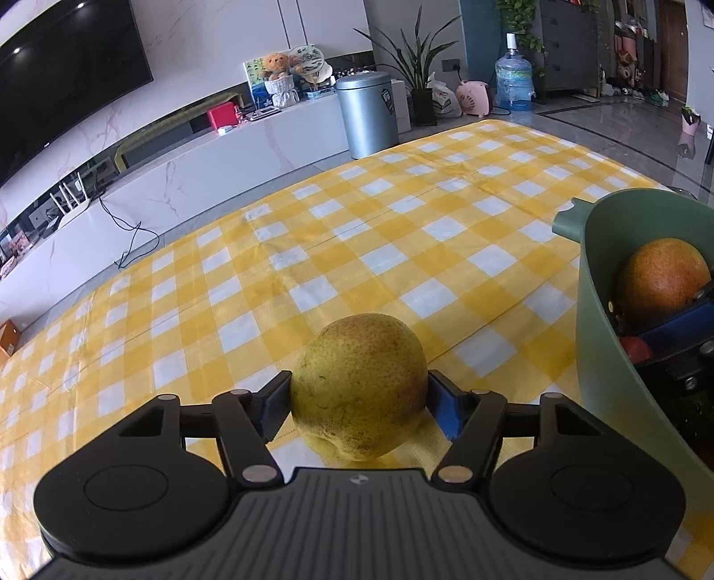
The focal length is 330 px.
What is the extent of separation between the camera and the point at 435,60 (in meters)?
1.752

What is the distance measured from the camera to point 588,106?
6.414ft

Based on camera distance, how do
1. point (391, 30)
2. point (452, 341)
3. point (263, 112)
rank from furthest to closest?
1. point (391, 30)
2. point (263, 112)
3. point (452, 341)

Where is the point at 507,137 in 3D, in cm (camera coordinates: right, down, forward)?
(21.5, -23.2, 40.6)

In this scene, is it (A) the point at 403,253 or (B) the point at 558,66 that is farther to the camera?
(B) the point at 558,66

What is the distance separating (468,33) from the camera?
1672mm

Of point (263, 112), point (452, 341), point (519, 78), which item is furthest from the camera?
point (519, 78)

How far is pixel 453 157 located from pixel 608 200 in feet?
0.892

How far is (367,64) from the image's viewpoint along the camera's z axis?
5.156ft

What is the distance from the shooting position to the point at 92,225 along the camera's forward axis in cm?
110.8

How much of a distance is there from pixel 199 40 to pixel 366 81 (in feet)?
2.797

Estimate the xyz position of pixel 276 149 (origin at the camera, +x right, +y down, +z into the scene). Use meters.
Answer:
(-0.378, -0.690, 1.405)

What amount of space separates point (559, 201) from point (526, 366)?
201mm

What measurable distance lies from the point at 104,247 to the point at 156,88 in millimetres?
794

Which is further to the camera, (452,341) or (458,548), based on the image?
(452,341)

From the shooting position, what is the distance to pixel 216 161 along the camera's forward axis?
129.5 cm

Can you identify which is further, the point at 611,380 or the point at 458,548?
the point at 611,380

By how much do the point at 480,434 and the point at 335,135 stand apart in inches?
65.14

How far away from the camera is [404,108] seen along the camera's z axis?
1572mm

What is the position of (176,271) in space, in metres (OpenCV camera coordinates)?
(-0.186, -0.027, 0.304)

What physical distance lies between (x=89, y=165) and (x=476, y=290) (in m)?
1.804

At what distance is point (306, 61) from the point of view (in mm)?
1368

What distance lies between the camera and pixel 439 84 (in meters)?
1.672
